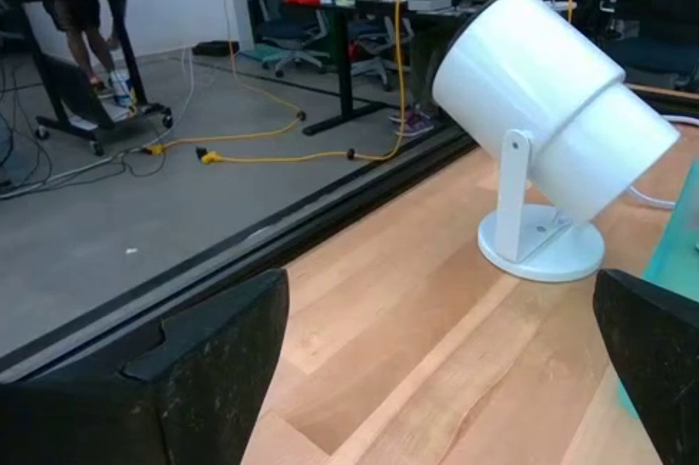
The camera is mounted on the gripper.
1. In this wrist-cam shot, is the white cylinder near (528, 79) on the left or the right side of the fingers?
right
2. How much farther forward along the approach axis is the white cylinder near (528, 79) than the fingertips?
21.6 cm
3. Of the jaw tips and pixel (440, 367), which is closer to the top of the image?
the jaw tips
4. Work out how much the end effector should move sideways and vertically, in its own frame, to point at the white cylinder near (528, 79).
right by 7.1 cm, then up by 3.3 cm
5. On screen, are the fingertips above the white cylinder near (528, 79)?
no
